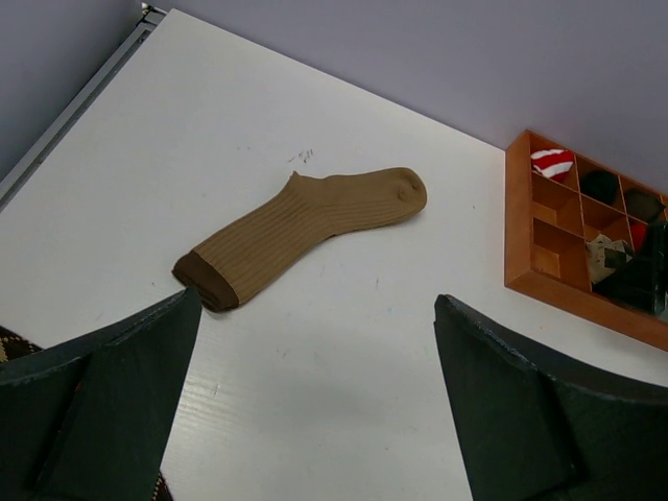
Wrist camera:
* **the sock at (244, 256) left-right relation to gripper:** left
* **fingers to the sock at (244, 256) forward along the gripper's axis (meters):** 0.181
